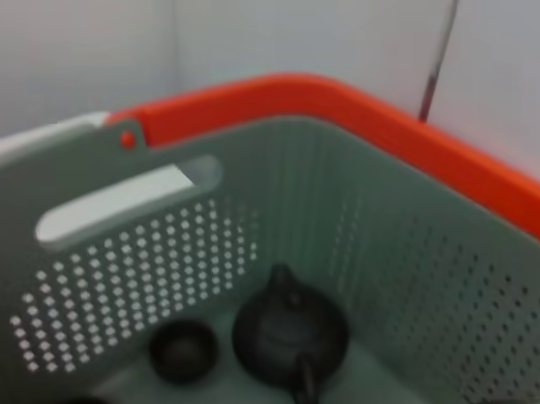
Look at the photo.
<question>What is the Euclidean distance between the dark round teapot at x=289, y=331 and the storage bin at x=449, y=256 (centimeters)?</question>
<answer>12 centimetres</answer>
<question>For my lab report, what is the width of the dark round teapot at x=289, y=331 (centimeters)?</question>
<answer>7 centimetres</answer>
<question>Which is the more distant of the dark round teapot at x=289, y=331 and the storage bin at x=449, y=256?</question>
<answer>The dark round teapot</answer>
